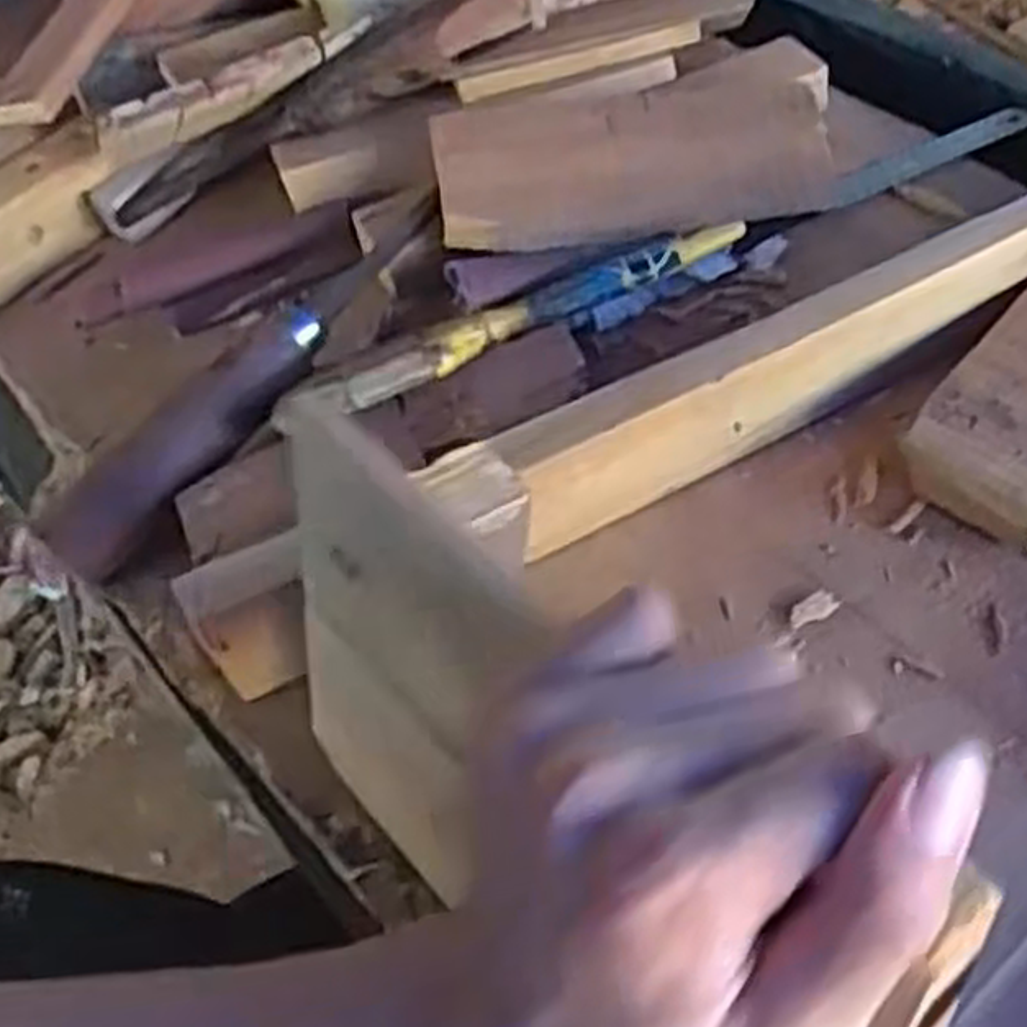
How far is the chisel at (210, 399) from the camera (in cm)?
50.8
